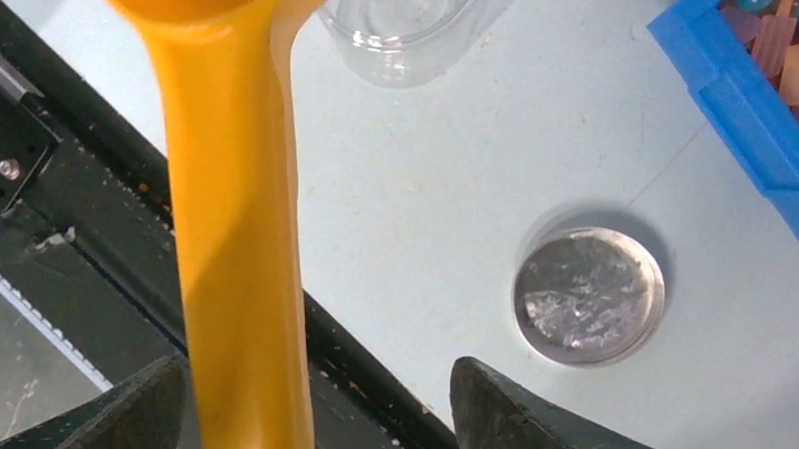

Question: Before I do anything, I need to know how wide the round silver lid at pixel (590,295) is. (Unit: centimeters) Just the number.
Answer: 8.7

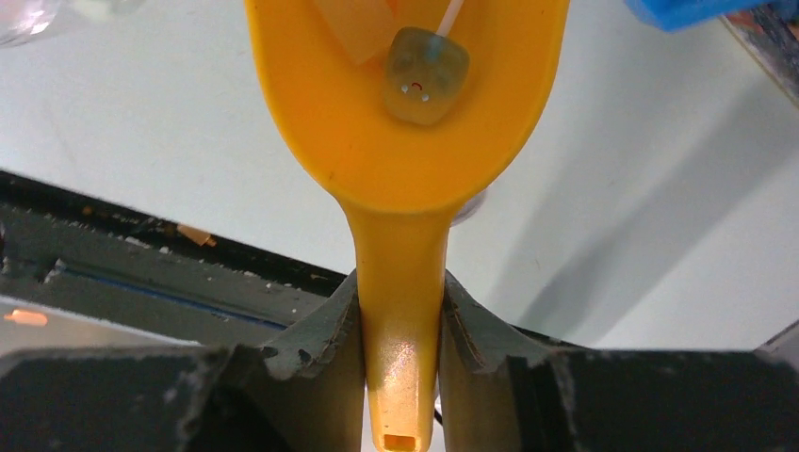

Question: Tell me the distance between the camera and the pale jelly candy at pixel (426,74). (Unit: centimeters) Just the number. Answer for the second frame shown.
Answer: 8.8

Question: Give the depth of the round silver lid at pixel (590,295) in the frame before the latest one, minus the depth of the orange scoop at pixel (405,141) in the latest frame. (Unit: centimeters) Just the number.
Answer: 24.6

